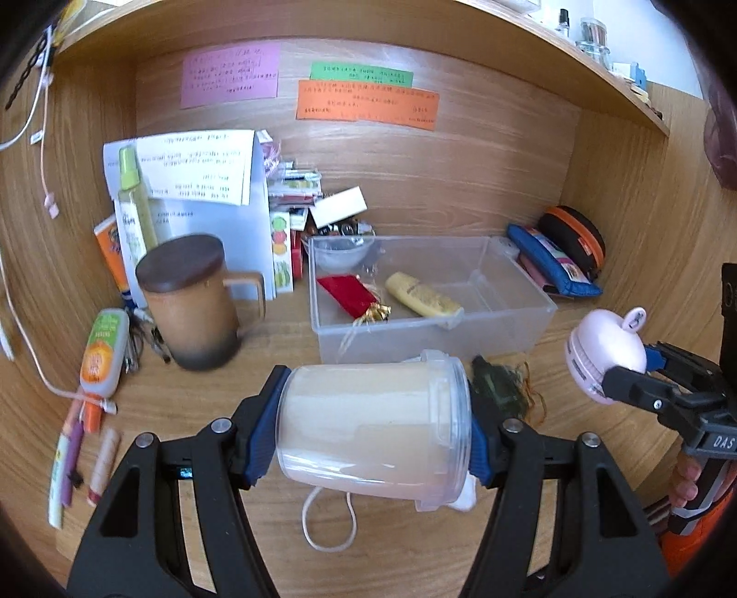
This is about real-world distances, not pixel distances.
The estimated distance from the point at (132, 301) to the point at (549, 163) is 0.74 meters.
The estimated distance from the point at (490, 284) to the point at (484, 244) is 0.06 meters.
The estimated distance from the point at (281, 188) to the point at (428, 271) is 0.23 meters.
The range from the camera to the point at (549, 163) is 0.43 meters.
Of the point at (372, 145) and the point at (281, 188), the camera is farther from the point at (372, 145).
